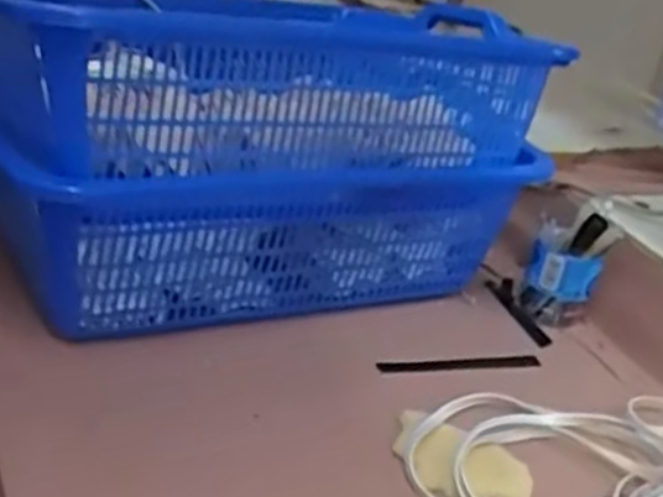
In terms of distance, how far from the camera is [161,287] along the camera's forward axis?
0.81 metres

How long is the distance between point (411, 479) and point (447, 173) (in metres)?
0.29

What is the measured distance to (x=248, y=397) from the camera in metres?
0.78

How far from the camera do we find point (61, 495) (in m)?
0.65

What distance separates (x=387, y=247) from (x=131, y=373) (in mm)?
269

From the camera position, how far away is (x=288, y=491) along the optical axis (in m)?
0.69

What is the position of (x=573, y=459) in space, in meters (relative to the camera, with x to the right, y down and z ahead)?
(0.191, 0.167, 0.775)

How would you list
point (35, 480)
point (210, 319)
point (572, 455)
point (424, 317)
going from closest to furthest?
point (35, 480), point (572, 455), point (210, 319), point (424, 317)

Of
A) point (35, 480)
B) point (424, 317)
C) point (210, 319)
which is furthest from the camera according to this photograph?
point (424, 317)

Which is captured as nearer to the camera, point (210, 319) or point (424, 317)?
point (210, 319)

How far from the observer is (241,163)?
0.80 m

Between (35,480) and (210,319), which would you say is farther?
(210,319)

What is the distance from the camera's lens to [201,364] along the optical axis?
0.81 m

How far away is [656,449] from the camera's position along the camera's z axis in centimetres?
79.6

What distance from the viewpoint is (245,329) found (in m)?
0.88

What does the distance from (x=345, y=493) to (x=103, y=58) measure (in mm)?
457

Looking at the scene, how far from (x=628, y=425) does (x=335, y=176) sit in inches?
12.71

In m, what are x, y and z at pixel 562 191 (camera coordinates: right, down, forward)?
(0.255, -0.063, 1.088)

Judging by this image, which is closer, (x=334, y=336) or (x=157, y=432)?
(x=157, y=432)

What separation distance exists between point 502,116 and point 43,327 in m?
0.45

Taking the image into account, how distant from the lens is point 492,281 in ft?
3.38

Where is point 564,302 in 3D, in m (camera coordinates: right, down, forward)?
(0.231, 0.053, 0.973)

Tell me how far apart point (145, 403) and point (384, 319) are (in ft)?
0.89
